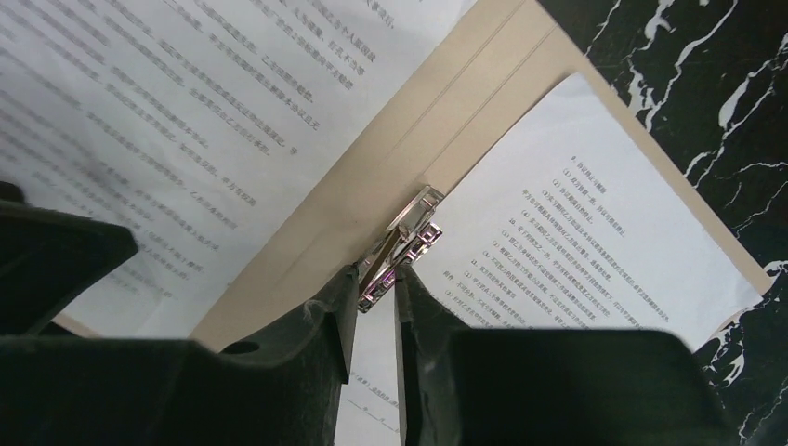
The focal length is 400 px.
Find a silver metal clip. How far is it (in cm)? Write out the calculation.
Location: (412, 234)
Edge pixels: (382, 234), (412, 262)
Size in pixels = sqrt((412 - 382)^2 + (262 - 234)^2) = 41 px
True size: about 2.4 cm
Depth = focal length * true size / size in pixels = 400 * 2.4 / 41 = 23.4 cm
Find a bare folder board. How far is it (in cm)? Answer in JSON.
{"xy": [507, 55], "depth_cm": 20.4}
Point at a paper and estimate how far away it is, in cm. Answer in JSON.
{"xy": [187, 106], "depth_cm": 19.6}
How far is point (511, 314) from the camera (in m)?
0.26
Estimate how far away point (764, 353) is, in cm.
29.1
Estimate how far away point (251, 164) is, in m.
0.21
